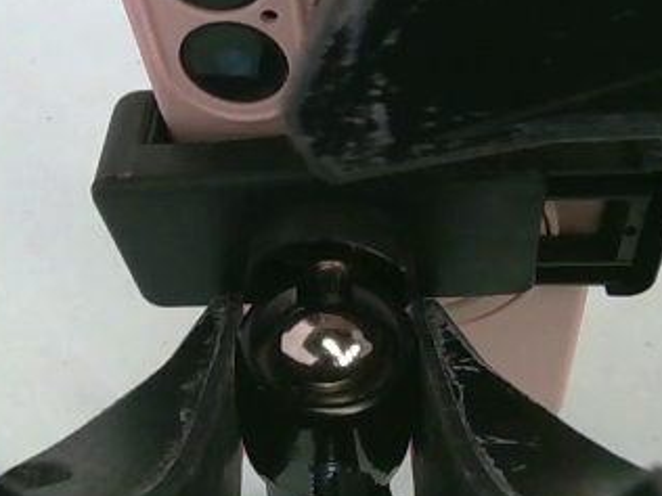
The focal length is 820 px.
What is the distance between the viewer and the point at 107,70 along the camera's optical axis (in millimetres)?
468

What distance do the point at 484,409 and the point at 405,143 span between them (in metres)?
0.031

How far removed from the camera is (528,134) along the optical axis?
89mm

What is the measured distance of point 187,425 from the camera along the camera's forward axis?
90mm

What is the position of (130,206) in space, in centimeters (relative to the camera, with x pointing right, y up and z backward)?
(-3.3, 0.7, -13.6)

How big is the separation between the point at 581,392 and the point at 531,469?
0.255 m

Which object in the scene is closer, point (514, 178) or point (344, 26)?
point (344, 26)

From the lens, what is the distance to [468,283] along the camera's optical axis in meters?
0.150

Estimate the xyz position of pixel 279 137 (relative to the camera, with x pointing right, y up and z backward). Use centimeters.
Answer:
(-0.8, 1.8, -13.5)

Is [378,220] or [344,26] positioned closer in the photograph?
[344,26]

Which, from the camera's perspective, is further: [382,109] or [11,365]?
[11,365]

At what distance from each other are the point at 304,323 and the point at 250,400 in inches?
0.89

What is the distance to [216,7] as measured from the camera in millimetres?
119

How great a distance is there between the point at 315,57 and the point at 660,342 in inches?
10.99

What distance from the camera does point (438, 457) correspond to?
0.079m

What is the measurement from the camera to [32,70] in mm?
472

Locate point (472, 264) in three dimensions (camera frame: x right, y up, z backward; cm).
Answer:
(2.5, -0.3, -14.5)

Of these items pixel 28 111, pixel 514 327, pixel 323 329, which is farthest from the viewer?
pixel 28 111

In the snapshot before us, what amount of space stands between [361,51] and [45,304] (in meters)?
0.301

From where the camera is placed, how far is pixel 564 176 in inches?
5.17

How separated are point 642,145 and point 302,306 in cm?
6.1

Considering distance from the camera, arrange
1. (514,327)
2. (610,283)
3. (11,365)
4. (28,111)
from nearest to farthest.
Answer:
(610,283)
(514,327)
(11,365)
(28,111)

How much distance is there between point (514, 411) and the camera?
0.091 meters
